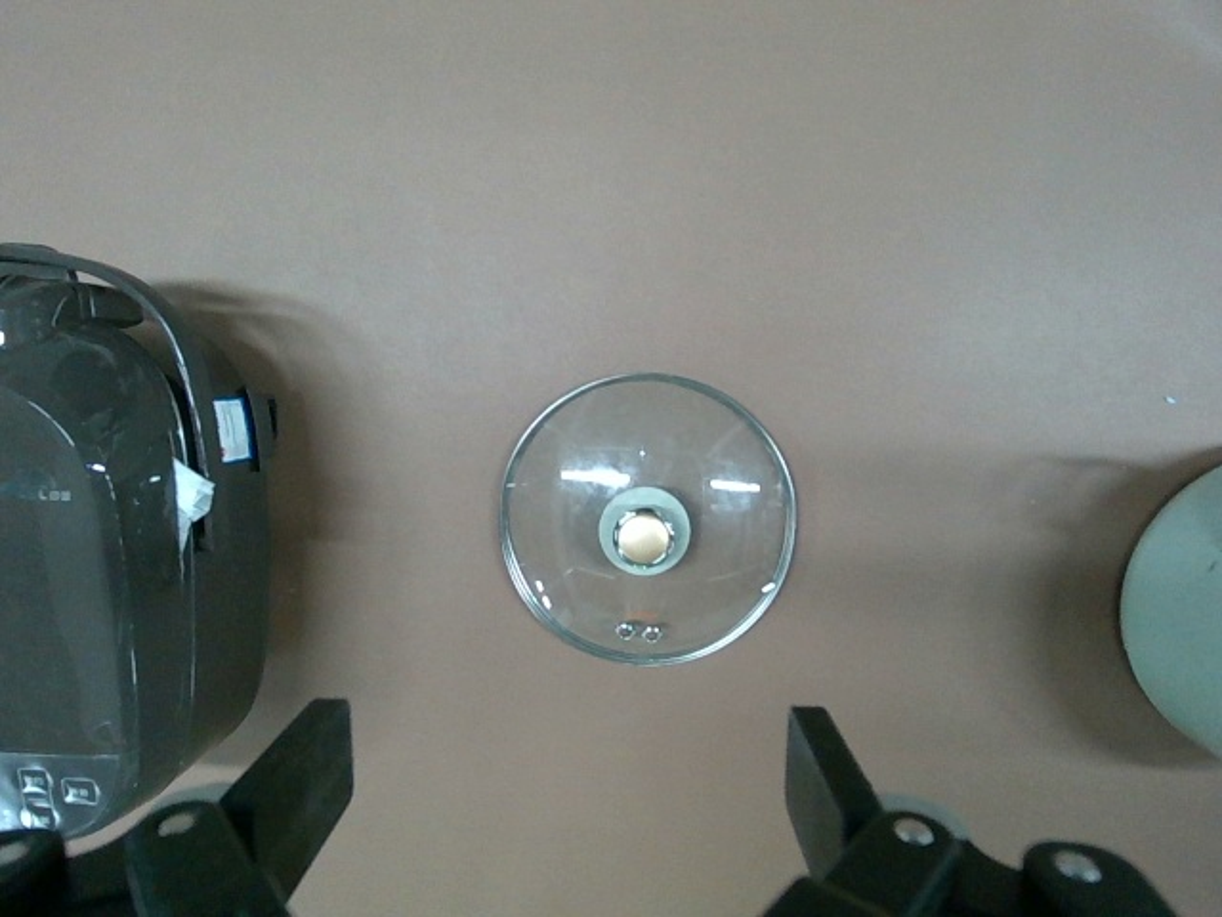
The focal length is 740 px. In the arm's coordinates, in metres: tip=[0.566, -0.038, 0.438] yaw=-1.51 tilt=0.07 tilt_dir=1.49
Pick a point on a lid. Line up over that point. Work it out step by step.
Lid: pixel (652, 511)
Where the gripper would land: (640, 502)
Offset right in the image ≈ 0.010 m
Offset up in the image ≈ -0.007 m
Image right, in the arm's axes = (cos(yaw), sin(yaw)) = (cos(-1.51), sin(-1.51)) = (0.061, -0.998)
Image up, in the arm's axes = (-sin(yaw), cos(yaw)) = (0.998, 0.061)
Move = offset right * image right + offset up * image up = 0.010 * (0.061, -0.998) + (-0.007) * (0.998, 0.061) = (-0.006, -0.010) m
Goal = tip + move = (0.566, -0.038) + (-0.006, -0.010) = (0.560, -0.048) m
Length of the move = sqrt((-0.006)^2 + (-0.010)^2) = 0.012 m
Lined up before moving (within 0.02 m)? 0.012 < 0.02, so yes
